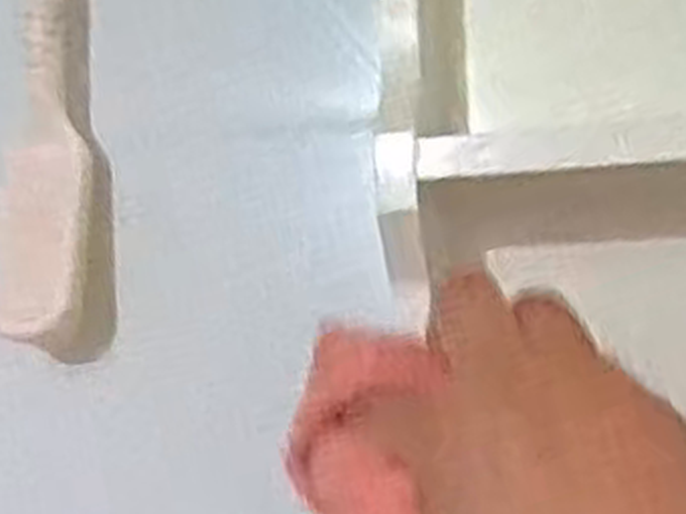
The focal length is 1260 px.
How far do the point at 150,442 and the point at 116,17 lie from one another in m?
0.179

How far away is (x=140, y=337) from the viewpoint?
513 mm

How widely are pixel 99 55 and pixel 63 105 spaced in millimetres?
36

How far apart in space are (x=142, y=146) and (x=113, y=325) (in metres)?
0.076

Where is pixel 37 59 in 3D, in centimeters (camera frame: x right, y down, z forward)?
(-12.4, -8.0, 49.8)

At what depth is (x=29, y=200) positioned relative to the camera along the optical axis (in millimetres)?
487

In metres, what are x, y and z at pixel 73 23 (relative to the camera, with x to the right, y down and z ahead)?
(-0.111, -0.096, 0.509)

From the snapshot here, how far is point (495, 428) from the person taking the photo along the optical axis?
0.326 meters

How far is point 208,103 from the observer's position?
51.4cm

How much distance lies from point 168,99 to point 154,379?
11.6cm

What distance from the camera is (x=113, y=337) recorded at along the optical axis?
1.690ft

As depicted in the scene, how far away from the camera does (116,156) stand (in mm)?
521

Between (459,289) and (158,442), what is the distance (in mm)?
185

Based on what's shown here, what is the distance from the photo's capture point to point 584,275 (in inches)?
18.24

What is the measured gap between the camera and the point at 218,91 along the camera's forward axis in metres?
0.514

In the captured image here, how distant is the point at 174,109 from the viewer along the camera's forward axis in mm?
518

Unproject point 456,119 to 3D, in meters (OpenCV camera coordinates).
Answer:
(0.040, -0.051, 0.481)

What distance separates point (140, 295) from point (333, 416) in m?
0.146
